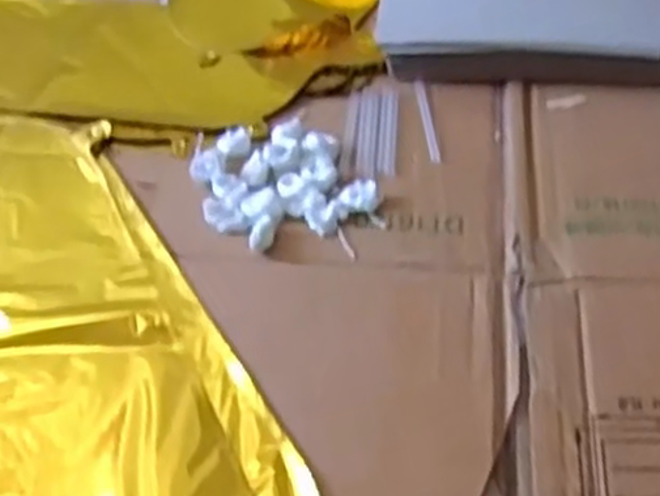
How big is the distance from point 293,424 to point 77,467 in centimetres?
9.8

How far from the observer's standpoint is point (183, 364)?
0.478 meters

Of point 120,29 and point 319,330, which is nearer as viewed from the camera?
point 319,330

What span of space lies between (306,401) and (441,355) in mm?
73

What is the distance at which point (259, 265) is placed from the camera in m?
0.525

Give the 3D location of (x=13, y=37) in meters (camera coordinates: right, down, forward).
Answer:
(-0.219, -0.151, 0.686)

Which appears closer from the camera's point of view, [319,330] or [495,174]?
[319,330]

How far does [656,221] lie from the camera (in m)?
0.526

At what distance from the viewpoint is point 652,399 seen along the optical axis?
446 millimetres

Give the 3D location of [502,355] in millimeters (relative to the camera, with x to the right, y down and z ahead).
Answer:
(92, 56, 473)

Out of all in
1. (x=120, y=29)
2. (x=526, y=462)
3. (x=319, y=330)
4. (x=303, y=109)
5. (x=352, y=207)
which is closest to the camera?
(x=526, y=462)

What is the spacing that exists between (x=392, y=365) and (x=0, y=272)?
0.220 meters

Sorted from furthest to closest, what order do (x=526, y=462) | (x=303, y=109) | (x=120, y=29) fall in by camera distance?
(x=120, y=29), (x=303, y=109), (x=526, y=462)

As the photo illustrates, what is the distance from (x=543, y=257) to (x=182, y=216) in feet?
0.695

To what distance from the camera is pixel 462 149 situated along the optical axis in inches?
22.97

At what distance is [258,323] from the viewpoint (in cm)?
49.5

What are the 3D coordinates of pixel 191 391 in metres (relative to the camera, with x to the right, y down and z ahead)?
(-0.064, 0.070, 0.468)

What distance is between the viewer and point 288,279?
516 millimetres

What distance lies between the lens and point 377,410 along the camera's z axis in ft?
1.498

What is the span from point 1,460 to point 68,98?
26.6 cm

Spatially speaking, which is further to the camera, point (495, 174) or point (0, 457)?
point (495, 174)

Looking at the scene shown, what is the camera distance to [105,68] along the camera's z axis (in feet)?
2.146

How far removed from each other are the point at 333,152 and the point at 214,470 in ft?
0.717
